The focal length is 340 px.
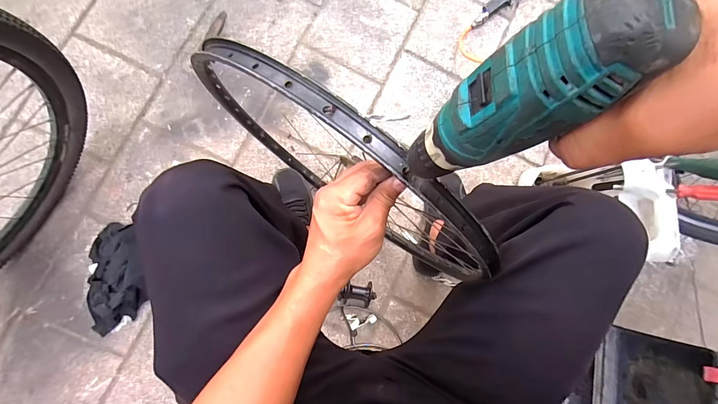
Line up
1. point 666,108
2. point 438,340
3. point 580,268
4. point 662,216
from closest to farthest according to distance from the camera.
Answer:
point 666,108
point 580,268
point 438,340
point 662,216

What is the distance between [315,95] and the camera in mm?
321

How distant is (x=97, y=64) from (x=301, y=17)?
0.516 metres

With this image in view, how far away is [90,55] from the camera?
812mm

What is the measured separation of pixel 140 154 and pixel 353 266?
731mm

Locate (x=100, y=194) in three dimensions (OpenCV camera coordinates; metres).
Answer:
(-0.606, -0.017, 0.781)

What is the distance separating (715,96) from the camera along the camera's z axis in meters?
0.135

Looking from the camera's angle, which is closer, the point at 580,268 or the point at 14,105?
the point at 580,268

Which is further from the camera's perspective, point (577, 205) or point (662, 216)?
point (662, 216)

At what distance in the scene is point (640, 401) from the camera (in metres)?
0.742

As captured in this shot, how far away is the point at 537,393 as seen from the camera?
41.2 centimetres

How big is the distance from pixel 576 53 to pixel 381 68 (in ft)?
2.792

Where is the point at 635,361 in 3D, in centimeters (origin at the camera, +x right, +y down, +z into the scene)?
(63.0, 36.5, 76.9)

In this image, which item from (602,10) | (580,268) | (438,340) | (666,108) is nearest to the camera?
(602,10)

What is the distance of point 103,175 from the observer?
796 millimetres

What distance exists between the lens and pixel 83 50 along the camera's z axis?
2.655ft

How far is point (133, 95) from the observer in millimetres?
816

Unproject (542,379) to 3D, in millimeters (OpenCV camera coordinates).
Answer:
(224, 217, 410)

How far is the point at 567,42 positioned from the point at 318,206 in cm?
23.5

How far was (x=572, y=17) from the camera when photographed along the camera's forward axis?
0.131 meters

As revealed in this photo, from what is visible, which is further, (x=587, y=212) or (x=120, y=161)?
(x=120, y=161)

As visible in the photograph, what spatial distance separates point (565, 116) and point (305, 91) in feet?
0.766

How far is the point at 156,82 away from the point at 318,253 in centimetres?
76.4
